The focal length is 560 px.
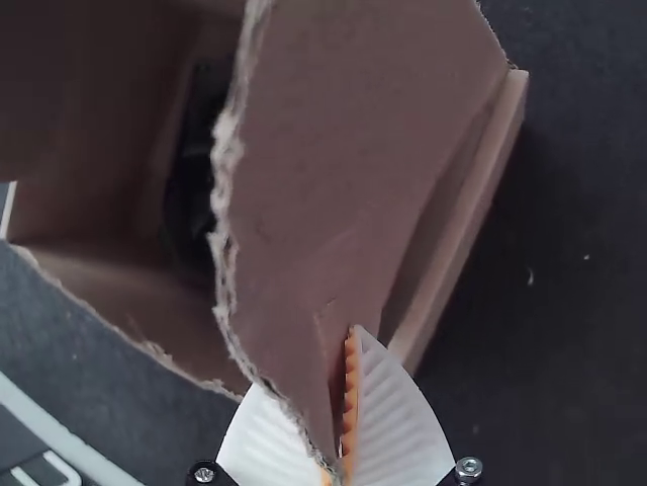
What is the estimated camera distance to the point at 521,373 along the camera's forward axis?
0.23 meters

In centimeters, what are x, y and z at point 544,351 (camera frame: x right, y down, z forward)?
(9.2, 4.2, 22.1)

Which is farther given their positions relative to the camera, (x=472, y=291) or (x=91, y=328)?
(x=91, y=328)

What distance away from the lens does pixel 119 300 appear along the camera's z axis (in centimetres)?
19.7

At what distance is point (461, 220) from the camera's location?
0.16 m

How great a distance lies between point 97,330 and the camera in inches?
12.07

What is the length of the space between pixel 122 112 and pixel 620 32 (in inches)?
9.11

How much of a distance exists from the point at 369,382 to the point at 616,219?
5.71 inches

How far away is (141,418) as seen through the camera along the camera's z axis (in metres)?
0.30

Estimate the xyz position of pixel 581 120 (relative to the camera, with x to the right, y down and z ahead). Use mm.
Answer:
(106, -57, 208)

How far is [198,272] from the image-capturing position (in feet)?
0.80

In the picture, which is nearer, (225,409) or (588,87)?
(588,87)

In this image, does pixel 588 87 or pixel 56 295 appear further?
pixel 56 295

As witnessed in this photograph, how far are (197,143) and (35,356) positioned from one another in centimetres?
21.8

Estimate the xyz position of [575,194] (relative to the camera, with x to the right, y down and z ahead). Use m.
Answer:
(0.102, -0.025, 0.212)

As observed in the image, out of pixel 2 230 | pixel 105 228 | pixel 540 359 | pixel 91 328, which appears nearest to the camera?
pixel 2 230

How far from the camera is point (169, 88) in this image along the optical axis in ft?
0.84

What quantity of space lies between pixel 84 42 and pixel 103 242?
0.10 m

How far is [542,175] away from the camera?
216mm

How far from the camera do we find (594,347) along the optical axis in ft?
0.70

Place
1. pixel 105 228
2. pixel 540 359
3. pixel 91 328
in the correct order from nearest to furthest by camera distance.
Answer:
pixel 540 359 < pixel 105 228 < pixel 91 328

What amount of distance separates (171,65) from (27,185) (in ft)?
0.32

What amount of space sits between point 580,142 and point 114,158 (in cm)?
21.1
